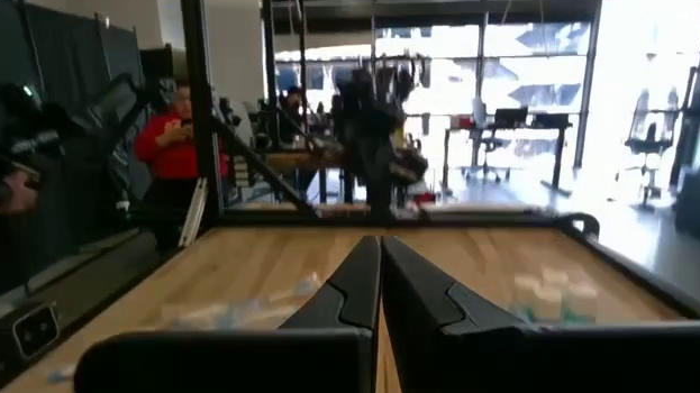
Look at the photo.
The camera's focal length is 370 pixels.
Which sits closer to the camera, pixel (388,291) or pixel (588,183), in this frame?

pixel (388,291)

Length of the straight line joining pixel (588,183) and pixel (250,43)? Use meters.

approx. 3.85 meters

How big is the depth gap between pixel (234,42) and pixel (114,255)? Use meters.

approx. 0.87 meters

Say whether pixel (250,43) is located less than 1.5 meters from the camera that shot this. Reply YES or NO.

NO

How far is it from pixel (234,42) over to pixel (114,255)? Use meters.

approx. 2.17 meters

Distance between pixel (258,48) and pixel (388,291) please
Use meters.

approx. 3.75 meters

